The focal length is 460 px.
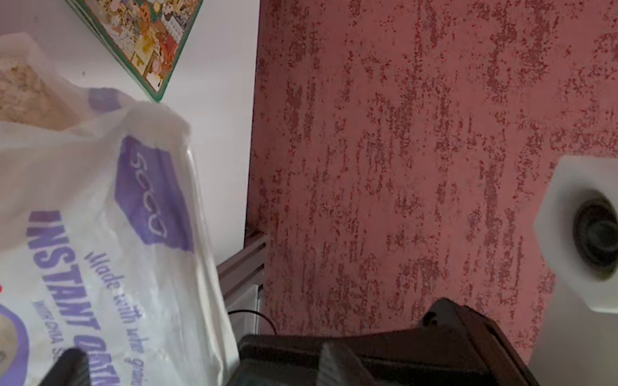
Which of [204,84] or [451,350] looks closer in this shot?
[451,350]

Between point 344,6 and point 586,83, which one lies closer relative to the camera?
point 586,83

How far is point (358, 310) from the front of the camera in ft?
2.226

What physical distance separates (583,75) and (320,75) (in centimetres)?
27.8

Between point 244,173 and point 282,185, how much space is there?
9.0cm

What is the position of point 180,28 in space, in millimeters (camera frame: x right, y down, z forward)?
(-121, -145, 405)

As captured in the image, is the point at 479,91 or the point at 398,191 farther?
the point at 398,191

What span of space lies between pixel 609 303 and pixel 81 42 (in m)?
0.312

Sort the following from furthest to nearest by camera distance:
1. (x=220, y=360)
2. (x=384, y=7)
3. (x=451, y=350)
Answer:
1. (x=384, y=7)
2. (x=451, y=350)
3. (x=220, y=360)

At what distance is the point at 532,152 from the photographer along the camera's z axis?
0.574 m

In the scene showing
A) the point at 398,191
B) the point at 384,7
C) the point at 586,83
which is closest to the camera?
the point at 586,83

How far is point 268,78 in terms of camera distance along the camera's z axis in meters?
0.650

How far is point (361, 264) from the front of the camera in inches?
26.11

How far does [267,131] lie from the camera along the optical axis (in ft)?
2.191

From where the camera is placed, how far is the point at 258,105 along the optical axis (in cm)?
66.5

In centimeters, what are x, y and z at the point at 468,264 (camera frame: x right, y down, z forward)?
(17.6, 7.1, 62.1)

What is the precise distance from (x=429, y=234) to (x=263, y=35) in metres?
0.324

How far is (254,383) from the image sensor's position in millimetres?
145

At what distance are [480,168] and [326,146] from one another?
18.0 cm

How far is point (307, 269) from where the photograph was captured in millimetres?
690

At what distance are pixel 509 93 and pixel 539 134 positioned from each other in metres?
0.050

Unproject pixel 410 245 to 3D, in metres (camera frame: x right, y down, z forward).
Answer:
(0.117, 0.054, 0.637)

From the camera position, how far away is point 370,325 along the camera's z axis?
677 millimetres
